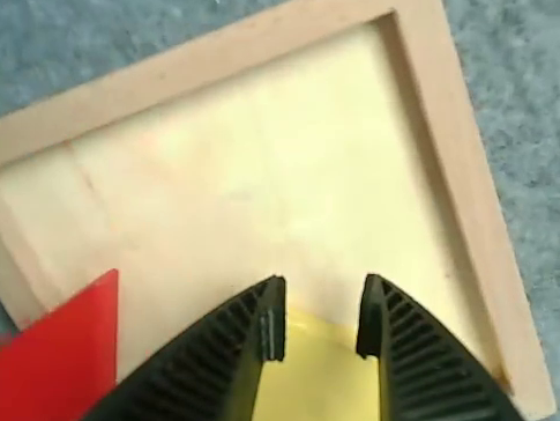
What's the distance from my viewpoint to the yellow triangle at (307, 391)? ~13.5 centimetres.
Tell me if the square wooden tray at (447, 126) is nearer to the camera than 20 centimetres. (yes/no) Yes.
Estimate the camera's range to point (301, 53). ~11.5 centimetres.
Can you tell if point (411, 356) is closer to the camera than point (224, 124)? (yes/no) Yes.
